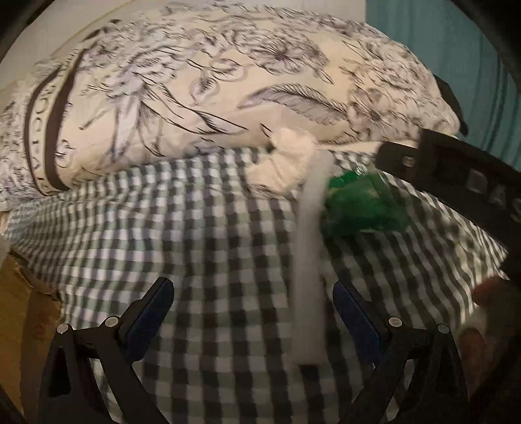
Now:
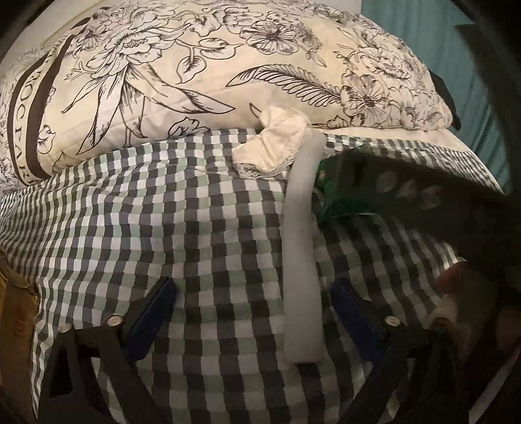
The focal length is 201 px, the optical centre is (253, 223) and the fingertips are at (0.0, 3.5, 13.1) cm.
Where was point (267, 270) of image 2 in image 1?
[277, 282]
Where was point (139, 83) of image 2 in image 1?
[155, 104]
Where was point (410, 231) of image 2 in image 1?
[410, 245]
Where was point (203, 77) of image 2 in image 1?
[216, 99]
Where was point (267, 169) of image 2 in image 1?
[278, 189]
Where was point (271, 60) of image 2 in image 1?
[280, 81]
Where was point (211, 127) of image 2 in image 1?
[224, 146]
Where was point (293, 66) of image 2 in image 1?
[301, 86]
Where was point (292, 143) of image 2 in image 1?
[302, 163]
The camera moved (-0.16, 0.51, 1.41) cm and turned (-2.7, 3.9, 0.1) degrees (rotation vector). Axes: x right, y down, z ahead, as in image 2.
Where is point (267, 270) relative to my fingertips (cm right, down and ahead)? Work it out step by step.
In image 1: (277, 282)
Lens distortion: small
Corrected for the turn = (277, 282) rotated by (2.7, -3.9, -0.1) degrees = (263, 272)
Shift in x = 263 - 267 = -4 px, too small to triangulate
Estimated depth: about 10.8 cm
Right of the camera = (x - centre x) * depth / focal length = (267 - 253) * 10.8 / 201 = 0.8 cm
Down from the camera = (y - centre y) * depth / focal length = (270 - 223) * 10.8 / 201 = 2.5 cm
Offset = (right, down, depth) - fingertips = (0.8, 2.5, 10.8) - (0.0, 3.5, 13.1) = (0.8, -1.0, -2.3) cm
Is that point where the fingertips would close? maybe
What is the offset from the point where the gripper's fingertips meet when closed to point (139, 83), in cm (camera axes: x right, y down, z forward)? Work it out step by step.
In image 1: (155, 104)
Lens distortion: too large to triangulate
Estimated depth: about 13.5 cm
Right of the camera: about -11.0 cm
Down from the camera: about -13.4 cm
Offset = (right, down, depth) - fingertips = (-11.0, -13.4, 13.5) - (0.0, 3.5, 13.1) = (-11.0, -16.9, 0.4) cm
Is that point where the fingertips would close? no
